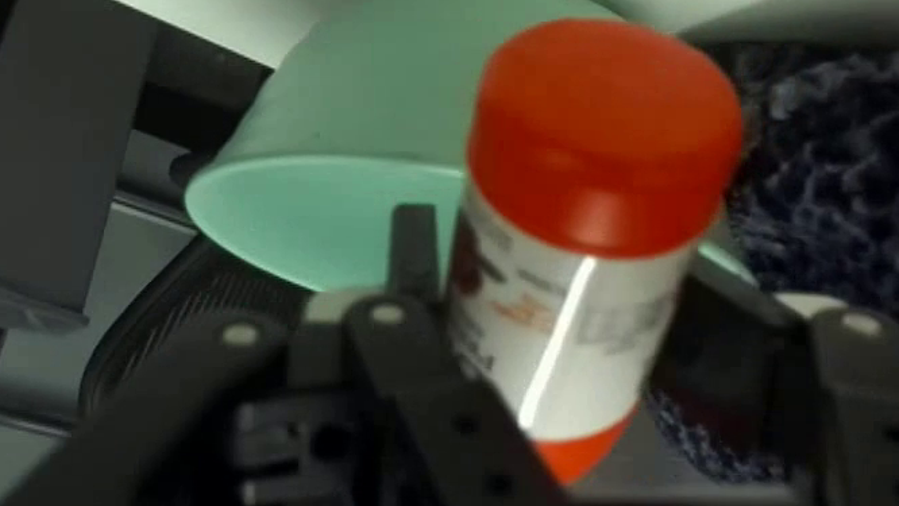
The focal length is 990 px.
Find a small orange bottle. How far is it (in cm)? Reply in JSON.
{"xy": [604, 138], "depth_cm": 12.6}
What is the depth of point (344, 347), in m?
0.124
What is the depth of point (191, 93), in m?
2.607
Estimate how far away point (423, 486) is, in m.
0.090
